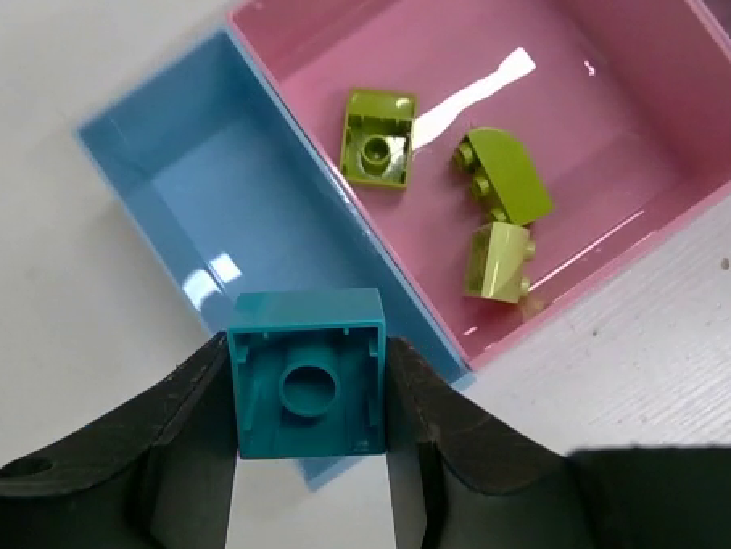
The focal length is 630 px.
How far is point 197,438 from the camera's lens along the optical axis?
96 mm

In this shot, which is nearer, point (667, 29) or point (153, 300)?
point (667, 29)

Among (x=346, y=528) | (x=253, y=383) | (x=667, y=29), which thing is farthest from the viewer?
(x=346, y=528)

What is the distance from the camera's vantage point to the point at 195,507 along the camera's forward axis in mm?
95

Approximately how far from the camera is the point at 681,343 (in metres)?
0.307

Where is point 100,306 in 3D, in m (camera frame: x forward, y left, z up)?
(0.306, 0.132, -0.016)

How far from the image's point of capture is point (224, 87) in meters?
0.285

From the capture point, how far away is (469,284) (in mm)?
297

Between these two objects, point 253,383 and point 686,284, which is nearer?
point 253,383

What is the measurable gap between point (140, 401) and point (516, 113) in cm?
25.5

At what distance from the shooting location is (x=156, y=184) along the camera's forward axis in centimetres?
30.7

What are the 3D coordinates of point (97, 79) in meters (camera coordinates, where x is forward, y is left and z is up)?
(0.312, 0.136, 0.099)

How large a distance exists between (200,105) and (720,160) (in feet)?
0.758

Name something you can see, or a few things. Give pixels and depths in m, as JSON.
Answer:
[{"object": "cyan lego", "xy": [308, 396], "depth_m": 0.130}, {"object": "wide pink container", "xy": [570, 45], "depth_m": 0.310}]

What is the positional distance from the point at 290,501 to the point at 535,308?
0.152 meters

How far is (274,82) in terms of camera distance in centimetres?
23.9

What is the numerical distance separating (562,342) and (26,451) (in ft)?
0.882

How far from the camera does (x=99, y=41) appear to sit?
1.025 ft
